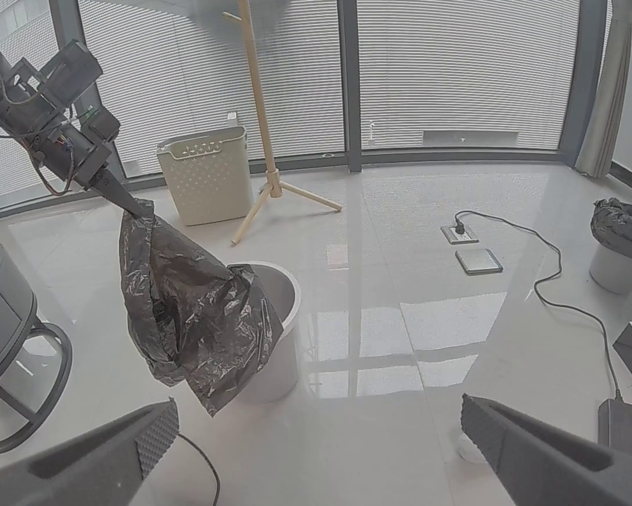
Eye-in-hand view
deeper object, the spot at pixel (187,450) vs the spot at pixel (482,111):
The spot at pixel (482,111).
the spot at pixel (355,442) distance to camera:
53.8 centimeters.
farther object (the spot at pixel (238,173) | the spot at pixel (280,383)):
The spot at pixel (238,173).
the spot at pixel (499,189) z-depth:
135.4 centimeters.
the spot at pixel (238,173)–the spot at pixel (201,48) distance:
80.5 centimeters.
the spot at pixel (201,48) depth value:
133.2 centimeters.
